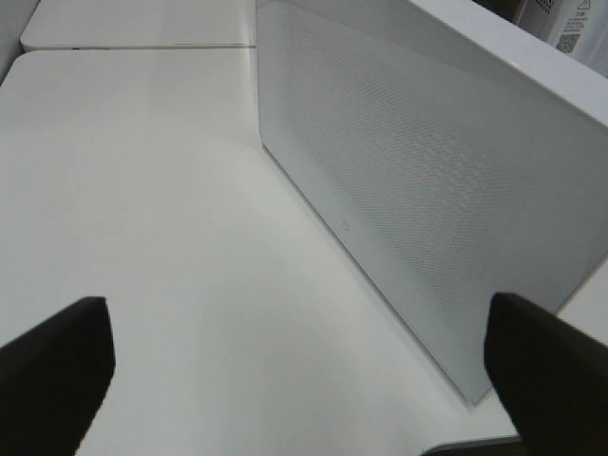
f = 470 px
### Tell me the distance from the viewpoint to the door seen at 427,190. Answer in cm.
Around 31.0 centimeters

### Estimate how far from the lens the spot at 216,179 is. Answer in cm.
Around 51.0 centimeters

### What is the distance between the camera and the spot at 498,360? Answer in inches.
Around 4.5 inches

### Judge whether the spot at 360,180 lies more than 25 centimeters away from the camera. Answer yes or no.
Yes

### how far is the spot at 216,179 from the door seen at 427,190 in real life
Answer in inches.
Around 10.5 inches

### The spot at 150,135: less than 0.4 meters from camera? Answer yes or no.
No

